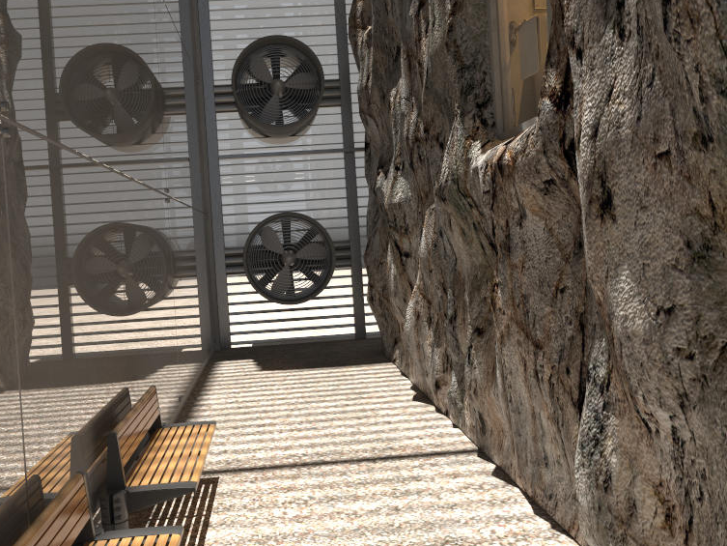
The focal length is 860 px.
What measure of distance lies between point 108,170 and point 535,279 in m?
3.18

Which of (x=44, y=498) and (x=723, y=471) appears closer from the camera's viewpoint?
(x=723, y=471)

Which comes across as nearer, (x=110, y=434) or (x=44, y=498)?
(x=44, y=498)

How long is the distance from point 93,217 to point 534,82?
3.48m

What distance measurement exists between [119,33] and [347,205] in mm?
9372

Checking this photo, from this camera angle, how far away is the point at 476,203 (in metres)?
6.77

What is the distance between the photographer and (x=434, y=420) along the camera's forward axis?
345 inches

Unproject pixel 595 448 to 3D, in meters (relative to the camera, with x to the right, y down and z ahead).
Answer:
(1.18, 0.90, 4.43)

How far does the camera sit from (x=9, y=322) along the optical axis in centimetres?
370

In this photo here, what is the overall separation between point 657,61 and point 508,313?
8.40 feet

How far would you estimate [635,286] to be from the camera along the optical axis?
12.6ft

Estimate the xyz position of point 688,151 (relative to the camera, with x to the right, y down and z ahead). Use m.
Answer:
(1.29, -0.49, 3.45)

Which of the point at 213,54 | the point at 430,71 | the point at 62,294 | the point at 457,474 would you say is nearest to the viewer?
the point at 62,294

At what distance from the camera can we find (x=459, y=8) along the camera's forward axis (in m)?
6.88

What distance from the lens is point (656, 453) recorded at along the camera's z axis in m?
3.98

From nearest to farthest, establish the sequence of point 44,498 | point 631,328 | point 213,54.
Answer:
1. point 631,328
2. point 44,498
3. point 213,54

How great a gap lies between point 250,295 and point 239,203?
1.75 m

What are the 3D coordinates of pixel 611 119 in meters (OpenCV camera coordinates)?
(1.14, -0.71, 3.96)

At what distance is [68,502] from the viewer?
398 centimetres

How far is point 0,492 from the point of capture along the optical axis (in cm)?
346

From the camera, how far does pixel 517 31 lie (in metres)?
6.51

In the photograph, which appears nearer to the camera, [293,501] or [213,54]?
[293,501]

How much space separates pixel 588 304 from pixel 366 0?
31.8ft
